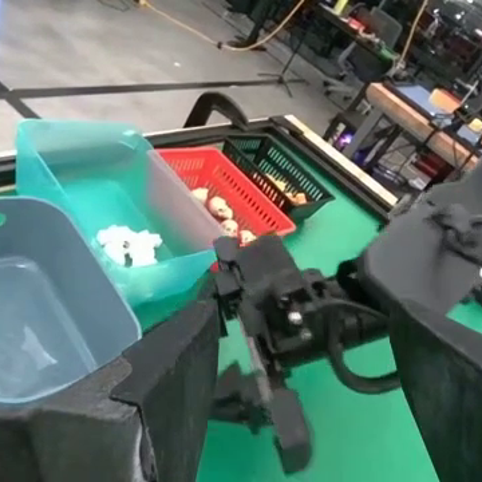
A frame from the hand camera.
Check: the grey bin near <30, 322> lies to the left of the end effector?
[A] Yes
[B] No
[A]
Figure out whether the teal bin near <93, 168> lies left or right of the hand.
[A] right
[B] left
[B]
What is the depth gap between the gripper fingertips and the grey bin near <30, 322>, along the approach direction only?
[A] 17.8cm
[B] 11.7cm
[A]
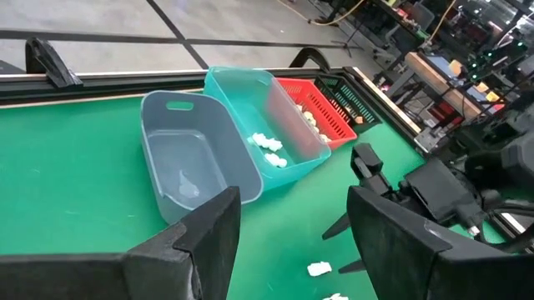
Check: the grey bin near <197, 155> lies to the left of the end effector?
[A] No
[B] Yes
[B]
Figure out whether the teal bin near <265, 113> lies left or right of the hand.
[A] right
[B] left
[B]
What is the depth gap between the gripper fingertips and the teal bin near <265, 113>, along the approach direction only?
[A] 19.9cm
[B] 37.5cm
[B]
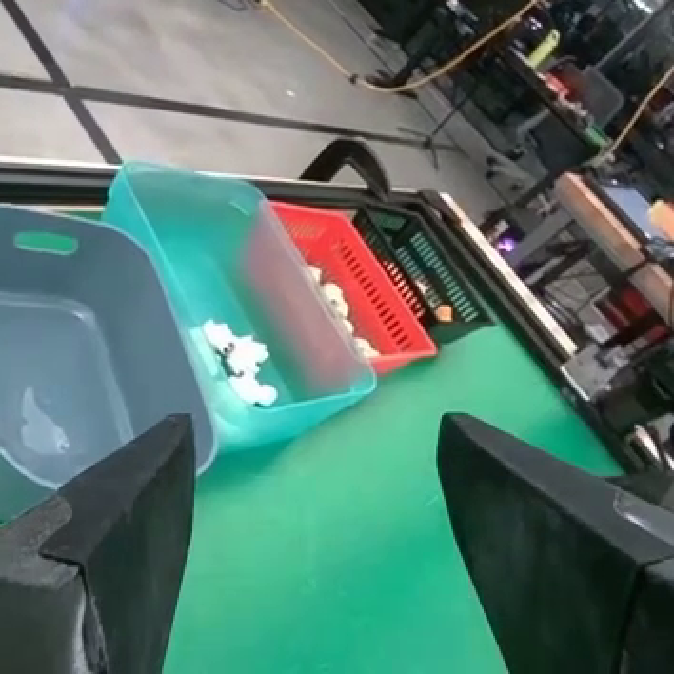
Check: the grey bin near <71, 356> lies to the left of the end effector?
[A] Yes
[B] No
[A]
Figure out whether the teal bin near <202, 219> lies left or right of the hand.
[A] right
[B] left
[B]
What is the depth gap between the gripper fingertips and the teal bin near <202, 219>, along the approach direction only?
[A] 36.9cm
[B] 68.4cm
[A]
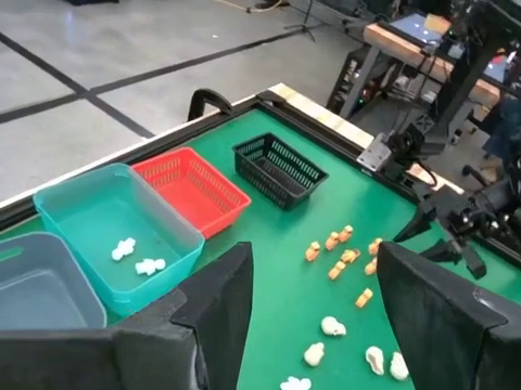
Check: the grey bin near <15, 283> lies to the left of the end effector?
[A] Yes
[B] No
[A]
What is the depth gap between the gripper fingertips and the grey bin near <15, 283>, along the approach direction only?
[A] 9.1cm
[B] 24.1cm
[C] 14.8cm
[B]
